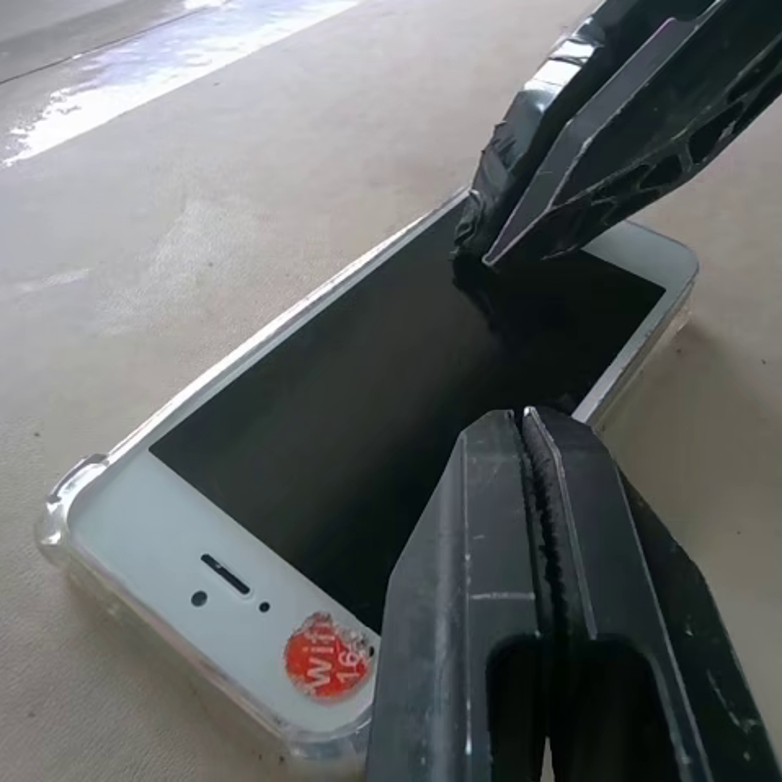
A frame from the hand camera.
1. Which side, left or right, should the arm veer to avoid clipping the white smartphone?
right
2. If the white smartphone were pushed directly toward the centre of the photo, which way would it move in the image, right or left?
right
